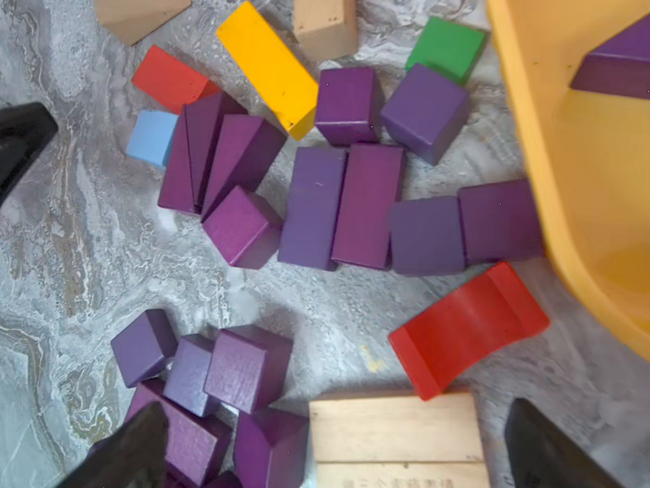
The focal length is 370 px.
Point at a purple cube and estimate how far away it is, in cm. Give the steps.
Location: (145, 344)
Opposite edges: (131, 322), (157, 373)
Size in the image = √((157 − 131)² + (373 − 322)²) = 57 px
Real size ≈ 3.2 cm
Depth = focal length × real size ÷ size in the image = 370 × 3.2 ÷ 57 = 20.8 cm
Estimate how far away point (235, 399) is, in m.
0.17
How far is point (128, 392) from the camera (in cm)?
22.8
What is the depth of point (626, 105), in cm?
16.8
